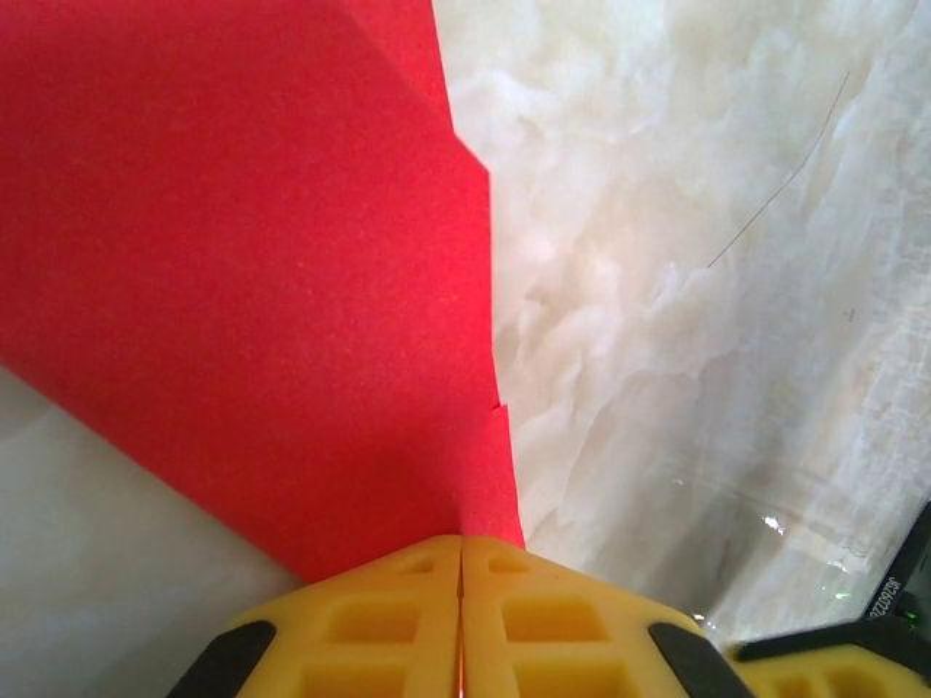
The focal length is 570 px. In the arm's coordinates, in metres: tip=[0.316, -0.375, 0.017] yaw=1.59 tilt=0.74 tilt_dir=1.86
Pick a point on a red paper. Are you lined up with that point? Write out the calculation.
Red paper: at (248, 279)
Going straight down, the gripper lands at: (454, 557)
Error right in the picture ≈ -0.030 m
Error up in the picture ≈ 0.049 m
Picture right, in the arm's axes = (cos(yaw), sin(yaw)) = (cos(1.59), sin(1.59)) = (-0.019, 1.000)
Picture up, in the arm's axes = (-sin(yaw), cos(yaw)) = (-1.000, -0.019)
Move = error right × picture right + error up × picture up = -0.030 × (-0.019, 1.000) + 0.049 × (-1.000, -0.019) = (-0.048, -0.031) m
Goal = tip + move = (0.316, -0.375) + (-0.048, -0.031) = (0.268, -0.406) m
Length of the move = √((-0.048)² + (-0.031)²) = 0.057 m
Lined up (within 0.02 m)? 0.057 ≥ 0.02, so no
